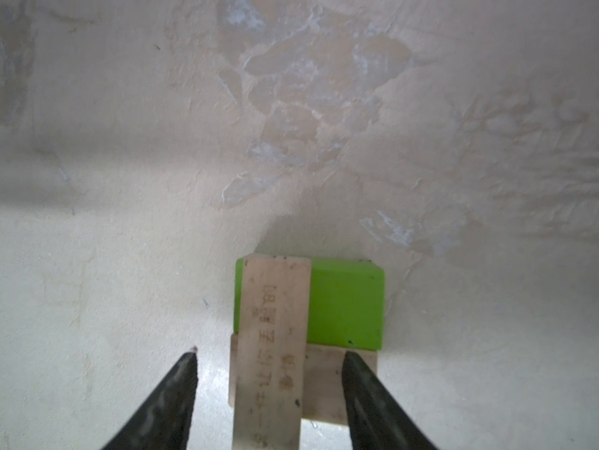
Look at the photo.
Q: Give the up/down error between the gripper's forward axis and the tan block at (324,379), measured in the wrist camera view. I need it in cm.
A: Down: 1.0 cm.
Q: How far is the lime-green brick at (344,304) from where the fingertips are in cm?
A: 3.7 cm.
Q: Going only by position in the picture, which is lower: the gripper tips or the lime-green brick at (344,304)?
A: The gripper tips.
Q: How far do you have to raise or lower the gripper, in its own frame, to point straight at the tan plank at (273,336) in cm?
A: Up: 1.2 cm.
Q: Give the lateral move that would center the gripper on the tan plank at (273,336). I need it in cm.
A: Right: 0.2 cm.
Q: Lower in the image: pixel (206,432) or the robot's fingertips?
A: Pixel (206,432).
